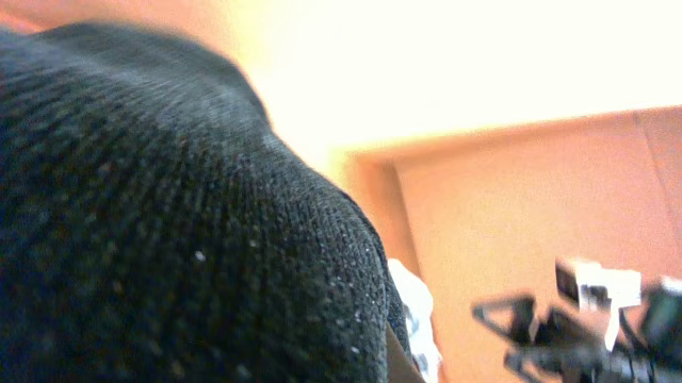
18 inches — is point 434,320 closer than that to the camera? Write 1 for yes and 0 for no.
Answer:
0
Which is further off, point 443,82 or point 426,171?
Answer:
point 426,171
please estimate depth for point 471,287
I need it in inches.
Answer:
39.8
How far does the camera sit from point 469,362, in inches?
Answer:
39.7
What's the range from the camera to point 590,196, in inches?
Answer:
36.2
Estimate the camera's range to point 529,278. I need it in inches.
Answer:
37.8
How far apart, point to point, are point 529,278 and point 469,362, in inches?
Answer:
12.0
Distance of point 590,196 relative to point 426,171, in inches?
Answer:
17.3
